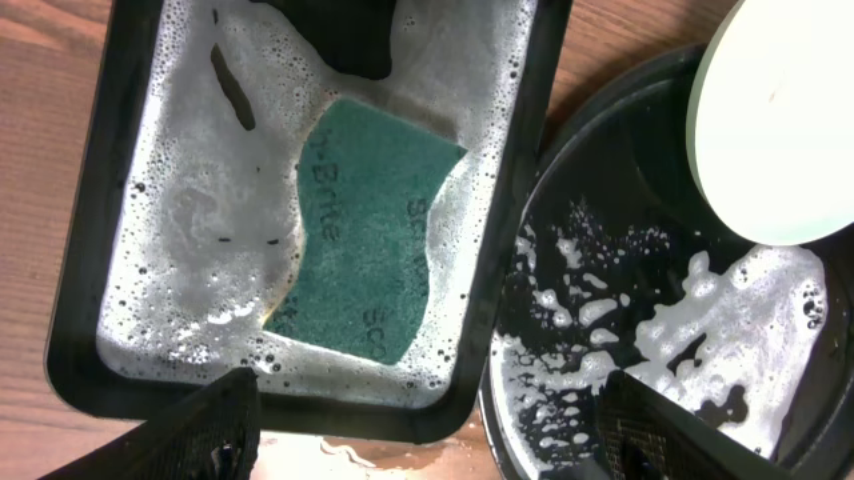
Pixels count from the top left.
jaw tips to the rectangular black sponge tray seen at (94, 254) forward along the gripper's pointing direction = 9.8 centimeters
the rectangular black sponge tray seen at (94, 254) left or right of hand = left
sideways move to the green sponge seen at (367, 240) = 2.9 centimeters to the left
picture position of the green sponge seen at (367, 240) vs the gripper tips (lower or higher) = higher
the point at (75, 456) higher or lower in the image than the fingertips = lower
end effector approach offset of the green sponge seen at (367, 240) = 11.4 centimeters
